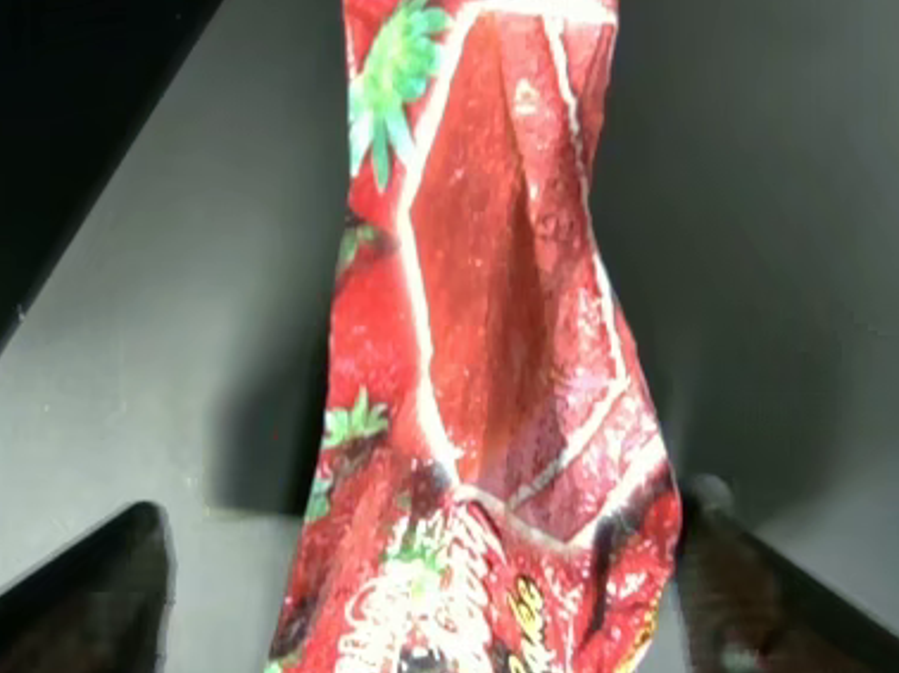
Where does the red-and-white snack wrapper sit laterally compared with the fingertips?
Right by 0.8 cm
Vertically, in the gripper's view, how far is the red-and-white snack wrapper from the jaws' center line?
Down by 0.3 cm
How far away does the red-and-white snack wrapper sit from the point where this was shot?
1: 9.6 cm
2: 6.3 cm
1
